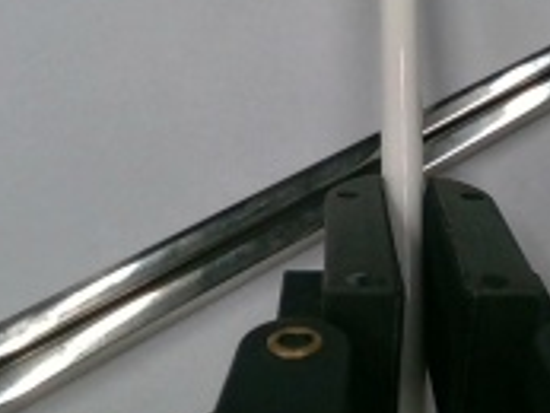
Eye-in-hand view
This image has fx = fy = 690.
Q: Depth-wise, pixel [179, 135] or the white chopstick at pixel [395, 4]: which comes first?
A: the white chopstick at pixel [395, 4]
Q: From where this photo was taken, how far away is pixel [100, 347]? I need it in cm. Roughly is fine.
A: around 13 centimetres
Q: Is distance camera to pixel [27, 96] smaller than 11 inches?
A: yes
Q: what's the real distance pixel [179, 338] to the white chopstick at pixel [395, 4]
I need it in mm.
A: around 68 millimetres
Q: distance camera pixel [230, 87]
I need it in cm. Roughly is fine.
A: around 14 centimetres
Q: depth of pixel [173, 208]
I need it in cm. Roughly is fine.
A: around 13 centimetres
